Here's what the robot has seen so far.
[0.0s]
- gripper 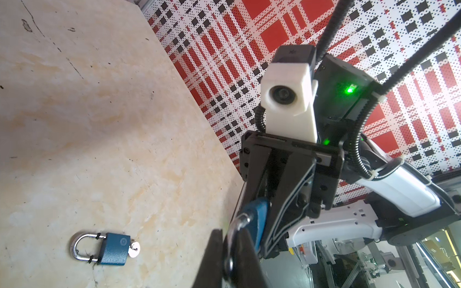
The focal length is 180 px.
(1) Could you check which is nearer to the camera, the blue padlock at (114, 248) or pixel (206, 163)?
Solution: the blue padlock at (114, 248)
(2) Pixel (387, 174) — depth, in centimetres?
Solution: 26.4 centimeters
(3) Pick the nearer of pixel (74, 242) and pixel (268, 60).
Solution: pixel (74, 242)
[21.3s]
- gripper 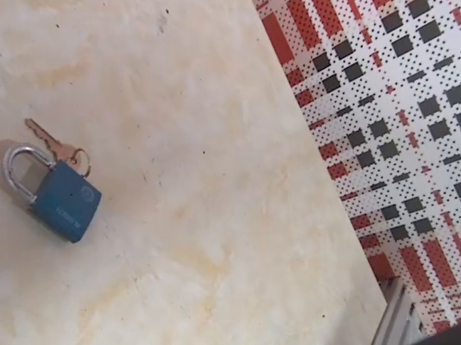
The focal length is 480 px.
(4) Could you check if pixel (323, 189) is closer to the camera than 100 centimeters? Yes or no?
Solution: yes
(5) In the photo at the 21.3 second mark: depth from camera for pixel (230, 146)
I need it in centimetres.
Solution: 46.9 centimeters
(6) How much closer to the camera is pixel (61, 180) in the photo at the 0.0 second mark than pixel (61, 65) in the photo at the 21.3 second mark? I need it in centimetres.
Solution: 8.3 centimeters
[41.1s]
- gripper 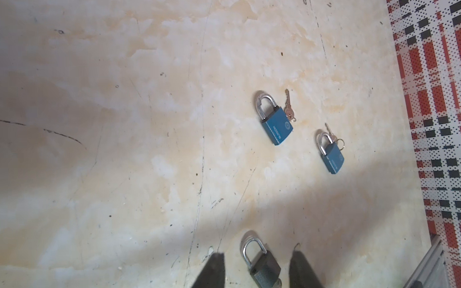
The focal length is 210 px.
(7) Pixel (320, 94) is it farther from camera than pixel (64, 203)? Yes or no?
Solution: yes
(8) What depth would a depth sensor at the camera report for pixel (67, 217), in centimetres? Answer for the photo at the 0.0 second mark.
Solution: 24.6 centimeters
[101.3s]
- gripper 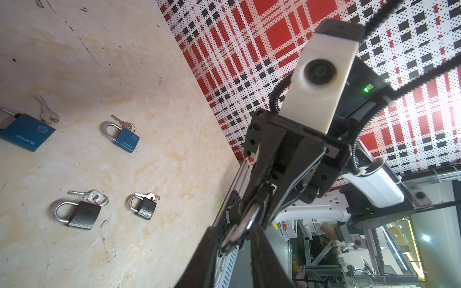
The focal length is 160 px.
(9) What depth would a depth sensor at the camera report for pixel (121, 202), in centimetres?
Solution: 28.9 centimeters
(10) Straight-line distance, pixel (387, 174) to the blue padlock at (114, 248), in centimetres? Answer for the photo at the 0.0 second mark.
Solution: 40.3 centimeters
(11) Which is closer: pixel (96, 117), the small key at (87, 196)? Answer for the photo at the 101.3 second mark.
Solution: the small key at (87, 196)
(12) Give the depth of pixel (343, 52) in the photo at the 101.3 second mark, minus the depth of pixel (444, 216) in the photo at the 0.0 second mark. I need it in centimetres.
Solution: -21.1 centimeters
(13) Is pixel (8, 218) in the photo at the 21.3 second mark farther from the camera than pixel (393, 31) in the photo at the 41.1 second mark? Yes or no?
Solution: no
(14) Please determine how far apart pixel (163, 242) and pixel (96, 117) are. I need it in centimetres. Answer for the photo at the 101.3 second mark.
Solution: 26.0 centimeters
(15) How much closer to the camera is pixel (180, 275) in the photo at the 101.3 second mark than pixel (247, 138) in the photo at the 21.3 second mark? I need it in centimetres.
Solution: 15.8 centimeters
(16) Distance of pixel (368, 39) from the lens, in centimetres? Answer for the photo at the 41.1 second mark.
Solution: 46.3 centimeters
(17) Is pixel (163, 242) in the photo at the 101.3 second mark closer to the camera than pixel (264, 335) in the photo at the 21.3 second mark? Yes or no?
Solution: yes
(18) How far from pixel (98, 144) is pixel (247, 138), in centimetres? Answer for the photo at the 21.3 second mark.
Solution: 19.1 centimeters
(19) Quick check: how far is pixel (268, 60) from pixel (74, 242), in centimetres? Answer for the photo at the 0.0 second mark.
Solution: 63.5 centimeters
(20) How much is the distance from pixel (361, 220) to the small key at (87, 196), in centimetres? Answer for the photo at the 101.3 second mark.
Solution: 54.1 centimeters
